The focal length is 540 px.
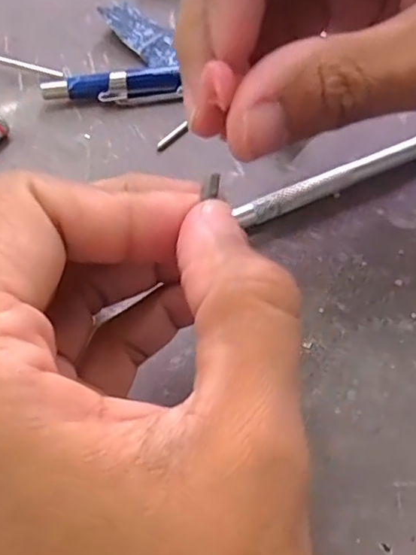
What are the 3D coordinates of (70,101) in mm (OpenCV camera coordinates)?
(-55, -67, 223)

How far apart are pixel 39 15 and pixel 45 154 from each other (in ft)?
0.250

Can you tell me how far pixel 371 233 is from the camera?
0.668 ft

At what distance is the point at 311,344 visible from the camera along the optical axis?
181 millimetres

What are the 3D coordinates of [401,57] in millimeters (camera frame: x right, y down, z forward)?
(42, -46, 130)

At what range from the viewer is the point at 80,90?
22.0 cm

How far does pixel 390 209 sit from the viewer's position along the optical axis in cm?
20.9

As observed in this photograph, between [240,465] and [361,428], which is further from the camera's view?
[361,428]

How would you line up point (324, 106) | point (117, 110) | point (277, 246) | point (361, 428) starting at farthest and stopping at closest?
point (117, 110)
point (277, 246)
point (361, 428)
point (324, 106)

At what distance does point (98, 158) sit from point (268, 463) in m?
0.156

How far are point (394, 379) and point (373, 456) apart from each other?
2.7 cm

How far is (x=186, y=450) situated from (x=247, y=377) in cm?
1.7

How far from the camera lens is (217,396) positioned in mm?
92

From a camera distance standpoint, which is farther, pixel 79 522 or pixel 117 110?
pixel 117 110

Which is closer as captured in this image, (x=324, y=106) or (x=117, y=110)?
(x=324, y=106)

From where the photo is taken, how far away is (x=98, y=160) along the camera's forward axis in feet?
0.696

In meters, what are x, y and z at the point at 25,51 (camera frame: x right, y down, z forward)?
(-0.077, -0.091, 0.238)

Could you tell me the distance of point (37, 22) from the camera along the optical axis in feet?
0.808

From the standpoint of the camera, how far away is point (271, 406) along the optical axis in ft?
0.303

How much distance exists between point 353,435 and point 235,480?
9.4 centimetres

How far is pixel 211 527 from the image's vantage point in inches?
3.20

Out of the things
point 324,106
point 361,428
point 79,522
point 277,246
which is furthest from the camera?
point 277,246

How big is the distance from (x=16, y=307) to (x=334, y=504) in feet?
0.375
